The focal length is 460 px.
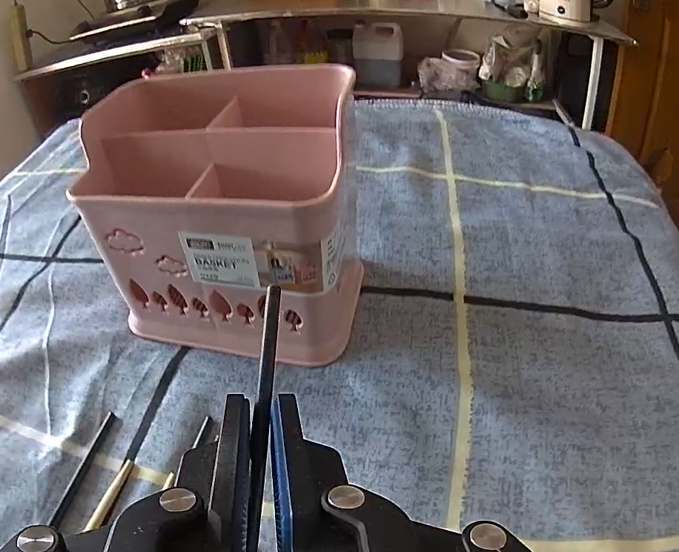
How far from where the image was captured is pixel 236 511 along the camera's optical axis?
7.4 cm

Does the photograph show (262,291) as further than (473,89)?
No

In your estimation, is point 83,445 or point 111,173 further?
point 111,173

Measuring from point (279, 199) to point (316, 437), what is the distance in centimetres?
12.5

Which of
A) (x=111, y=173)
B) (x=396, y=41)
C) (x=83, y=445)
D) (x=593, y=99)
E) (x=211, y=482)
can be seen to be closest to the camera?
(x=211, y=482)

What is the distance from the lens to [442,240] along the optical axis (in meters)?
0.330

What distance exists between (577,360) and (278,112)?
229 mm

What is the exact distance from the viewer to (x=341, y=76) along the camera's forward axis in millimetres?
231

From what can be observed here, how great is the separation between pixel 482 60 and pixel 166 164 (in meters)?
1.359

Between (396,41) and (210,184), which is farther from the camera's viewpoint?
(396,41)

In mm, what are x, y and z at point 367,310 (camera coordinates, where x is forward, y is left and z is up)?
(288, -18, -21)

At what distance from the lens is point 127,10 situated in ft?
3.463

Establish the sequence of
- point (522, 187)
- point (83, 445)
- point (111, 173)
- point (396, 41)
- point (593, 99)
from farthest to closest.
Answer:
point (396, 41), point (593, 99), point (522, 187), point (111, 173), point (83, 445)

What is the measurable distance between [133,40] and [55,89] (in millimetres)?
459

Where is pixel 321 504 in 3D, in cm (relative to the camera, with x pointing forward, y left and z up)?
(7.6, 0.2, -4.2)

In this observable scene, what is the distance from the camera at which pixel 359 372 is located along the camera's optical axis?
251mm

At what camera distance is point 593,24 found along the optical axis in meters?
0.907

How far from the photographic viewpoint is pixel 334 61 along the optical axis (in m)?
1.393

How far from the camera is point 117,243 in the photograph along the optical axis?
0.742 feet

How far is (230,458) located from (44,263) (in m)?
0.340

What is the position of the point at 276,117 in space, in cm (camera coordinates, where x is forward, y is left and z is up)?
(25.3, 3.4, 9.2)

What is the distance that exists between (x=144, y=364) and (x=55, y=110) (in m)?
1.506

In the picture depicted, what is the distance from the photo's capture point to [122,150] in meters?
0.233
